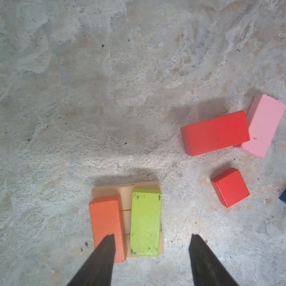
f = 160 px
In the wrist camera image, what side-to-side and up-down translation aligns the tool tip with the red arch at column 214, row 132?
Options: left: 2.4 inches and up: 1.1 inches | right: 2.4 inches and up: 1.1 inches | right: 2.4 inches and down: 1.1 inches | left: 2.4 inches and down: 1.1 inches
right: 2.4 inches and up: 1.1 inches

Does the end effector need a leftward or rightward shift to align with the red cube at column 230, row 188?
Options: left | right
right

How far does the TCP still need to travel forward to reach the level of the red cube at column 230, row 188?
Options: 0.8 inches | 1.6 inches | 3.1 inches
3.1 inches

Distance from the jaw tips to the red arch at column 214, row 132 along the approach axis?
Options: 5.3 inches | 8.1 inches | 3.4 inches | 12.5 inches
3.4 inches

